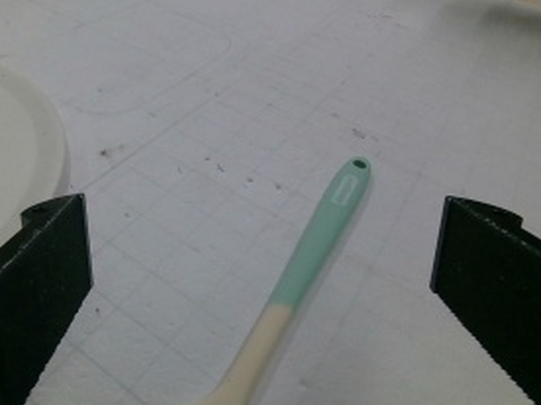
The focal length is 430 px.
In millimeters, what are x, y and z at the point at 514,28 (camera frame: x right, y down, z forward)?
(238, -172, 444)

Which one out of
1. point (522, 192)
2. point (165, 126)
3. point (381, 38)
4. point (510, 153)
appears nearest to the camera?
point (165, 126)

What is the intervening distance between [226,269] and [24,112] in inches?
5.19

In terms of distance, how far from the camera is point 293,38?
0.342 m

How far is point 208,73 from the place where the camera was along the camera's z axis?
0.280m

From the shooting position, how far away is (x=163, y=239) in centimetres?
17.7

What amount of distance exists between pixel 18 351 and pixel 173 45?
27.1 cm

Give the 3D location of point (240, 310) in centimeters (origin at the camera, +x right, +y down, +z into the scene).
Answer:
(-1.2, 4.1, 16.2)

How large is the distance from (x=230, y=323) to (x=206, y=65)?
192mm

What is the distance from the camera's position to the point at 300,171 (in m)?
0.227

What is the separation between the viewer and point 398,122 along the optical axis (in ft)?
0.917

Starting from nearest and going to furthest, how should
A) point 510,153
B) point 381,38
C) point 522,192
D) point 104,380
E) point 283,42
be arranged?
point 104,380 → point 522,192 → point 510,153 → point 283,42 → point 381,38

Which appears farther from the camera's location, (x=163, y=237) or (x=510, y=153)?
(x=510, y=153)

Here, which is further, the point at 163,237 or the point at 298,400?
the point at 163,237

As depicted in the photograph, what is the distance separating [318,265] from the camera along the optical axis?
18.3cm

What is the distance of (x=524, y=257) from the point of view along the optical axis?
7.9 centimetres

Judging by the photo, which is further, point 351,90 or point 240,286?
point 351,90

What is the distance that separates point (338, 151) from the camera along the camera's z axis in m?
0.245

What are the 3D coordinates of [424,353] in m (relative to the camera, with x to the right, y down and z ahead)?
(0.057, 0.056, 0.167)

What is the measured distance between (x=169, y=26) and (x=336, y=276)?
9.48 inches

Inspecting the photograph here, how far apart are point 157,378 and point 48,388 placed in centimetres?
3.4

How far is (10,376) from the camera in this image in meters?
0.063

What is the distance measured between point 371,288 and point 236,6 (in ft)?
0.943
